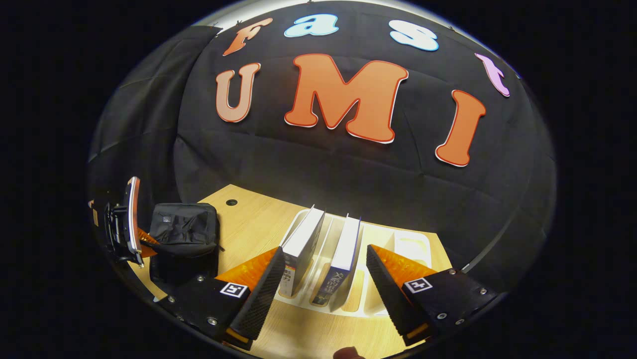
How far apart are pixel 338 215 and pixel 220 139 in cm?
68.7

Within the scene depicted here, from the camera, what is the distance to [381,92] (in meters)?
0.38

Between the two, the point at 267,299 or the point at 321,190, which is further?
the point at 321,190

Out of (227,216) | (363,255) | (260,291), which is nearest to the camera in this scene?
(260,291)

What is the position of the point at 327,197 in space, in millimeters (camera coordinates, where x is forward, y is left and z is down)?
(641, -32, 64)

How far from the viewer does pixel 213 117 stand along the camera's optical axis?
587 millimetres

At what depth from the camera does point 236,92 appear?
1.655 feet

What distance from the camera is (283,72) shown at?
0.43m

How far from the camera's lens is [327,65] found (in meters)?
0.38

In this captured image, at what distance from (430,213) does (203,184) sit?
121.1 centimetres

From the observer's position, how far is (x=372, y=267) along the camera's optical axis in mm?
121

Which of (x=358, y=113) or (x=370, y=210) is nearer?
(x=358, y=113)

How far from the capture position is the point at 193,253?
29.4 centimetres

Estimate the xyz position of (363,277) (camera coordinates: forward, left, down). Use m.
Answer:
(0.385, -0.129, 0.314)

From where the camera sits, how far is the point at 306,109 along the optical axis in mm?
478

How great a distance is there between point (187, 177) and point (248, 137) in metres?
0.57

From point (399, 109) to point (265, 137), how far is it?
495 millimetres

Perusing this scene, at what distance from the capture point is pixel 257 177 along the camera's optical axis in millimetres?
693

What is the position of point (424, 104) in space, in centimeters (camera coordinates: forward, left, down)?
(35.7, -32.5, -27.8)

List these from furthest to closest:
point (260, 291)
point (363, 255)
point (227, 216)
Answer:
point (227, 216), point (363, 255), point (260, 291)

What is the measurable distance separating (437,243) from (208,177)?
1.27m

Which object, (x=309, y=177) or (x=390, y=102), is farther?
(x=309, y=177)

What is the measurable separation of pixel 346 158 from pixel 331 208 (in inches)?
10.05
